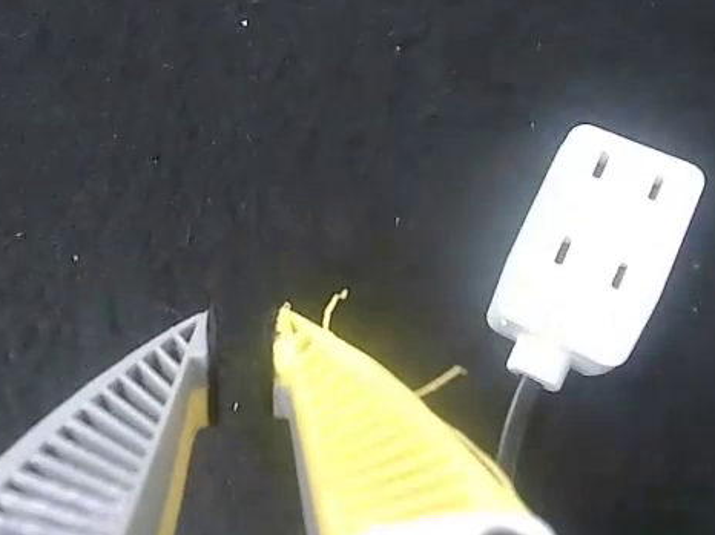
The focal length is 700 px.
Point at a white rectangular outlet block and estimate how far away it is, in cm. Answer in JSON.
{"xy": [596, 253], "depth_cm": 14.9}
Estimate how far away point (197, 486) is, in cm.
15.8
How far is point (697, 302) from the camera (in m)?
0.163
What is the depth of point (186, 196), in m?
0.188
